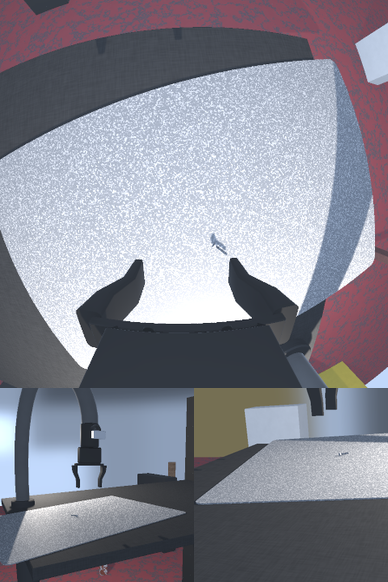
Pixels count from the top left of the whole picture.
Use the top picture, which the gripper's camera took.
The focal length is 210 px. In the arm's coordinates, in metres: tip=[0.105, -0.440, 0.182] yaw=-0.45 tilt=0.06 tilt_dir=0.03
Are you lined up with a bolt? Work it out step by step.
Bolt: pixel (215, 246)
Where the gripper would land: (181, 236)
Error right in the picture ≈ 0.041 m
Error up in the picture ≈ -0.012 m
Picture right, in the arm's axes = (cos(yaw), sin(yaw)) = (cos(-0.45), sin(-0.45)) = (0.900, -0.435)
Picture up, in the arm's axes = (-sin(yaw), cos(yaw)) = (0.435, 0.900)
Move = error right × picture right + error up × picture up = 0.041 × (0.900, -0.435) + (-0.012) × (0.435, 0.900) = (0.032, -0.029) m
Target = tip + move = (0.105, -0.440) + (0.032, -0.029) = (0.137, -0.469) m
Distance to move = √(0.032² + (-0.029)²) = 0.043 m
Lined up (within 0.02 m)? 0.043 ≥ 0.02, so no
